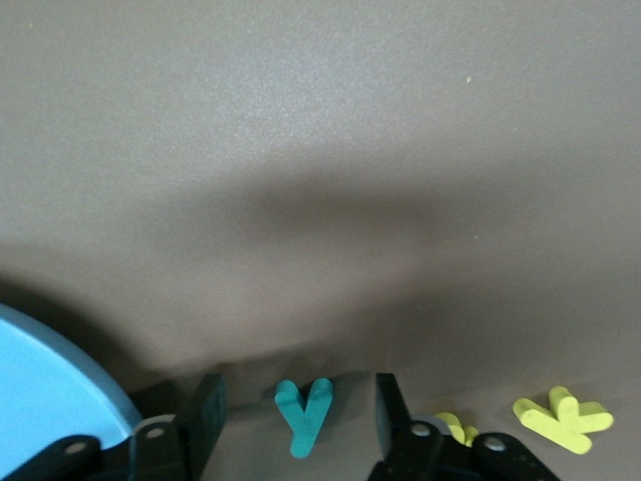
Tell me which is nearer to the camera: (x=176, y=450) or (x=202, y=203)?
(x=176, y=450)

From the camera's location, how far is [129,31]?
0.133m

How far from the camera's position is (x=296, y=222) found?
14.7cm

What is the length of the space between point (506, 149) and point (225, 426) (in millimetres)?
158

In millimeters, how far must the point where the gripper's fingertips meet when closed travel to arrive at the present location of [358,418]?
28

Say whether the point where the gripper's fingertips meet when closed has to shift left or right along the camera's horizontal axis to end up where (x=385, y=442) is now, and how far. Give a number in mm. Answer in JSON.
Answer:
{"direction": "right", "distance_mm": 31}

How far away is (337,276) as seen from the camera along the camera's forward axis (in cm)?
15.1

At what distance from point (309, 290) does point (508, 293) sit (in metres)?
0.078

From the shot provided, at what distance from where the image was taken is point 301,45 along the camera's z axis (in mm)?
133

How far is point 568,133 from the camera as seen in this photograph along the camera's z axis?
0.138 meters

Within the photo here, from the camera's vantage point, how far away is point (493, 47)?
13.2 centimetres

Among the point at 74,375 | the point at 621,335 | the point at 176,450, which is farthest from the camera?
the point at 621,335

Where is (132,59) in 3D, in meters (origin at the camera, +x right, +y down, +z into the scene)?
(-0.067, -0.065, 0.135)

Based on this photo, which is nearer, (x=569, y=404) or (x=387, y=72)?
(x=387, y=72)

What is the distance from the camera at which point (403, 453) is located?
10.0 cm

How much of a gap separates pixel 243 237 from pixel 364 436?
0.326ft

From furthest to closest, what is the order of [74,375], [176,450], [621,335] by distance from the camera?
[621,335] > [74,375] > [176,450]

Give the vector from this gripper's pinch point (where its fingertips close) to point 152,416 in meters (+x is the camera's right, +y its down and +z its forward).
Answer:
(-0.063, 0.011, 0.001)

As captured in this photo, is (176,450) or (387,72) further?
(387,72)

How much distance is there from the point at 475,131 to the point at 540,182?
0.031 meters

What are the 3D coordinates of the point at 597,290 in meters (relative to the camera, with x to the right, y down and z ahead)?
(0.107, 0.018, 0.150)

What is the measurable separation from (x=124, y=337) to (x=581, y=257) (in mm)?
183

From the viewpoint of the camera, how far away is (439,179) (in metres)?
0.142

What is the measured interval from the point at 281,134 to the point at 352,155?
2.6 centimetres

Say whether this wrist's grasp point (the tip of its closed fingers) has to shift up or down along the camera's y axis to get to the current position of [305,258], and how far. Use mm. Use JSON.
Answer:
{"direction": "up", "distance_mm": 57}

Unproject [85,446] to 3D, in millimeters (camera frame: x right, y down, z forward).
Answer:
(-64, 54, 104)

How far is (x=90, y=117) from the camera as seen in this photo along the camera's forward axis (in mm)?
140
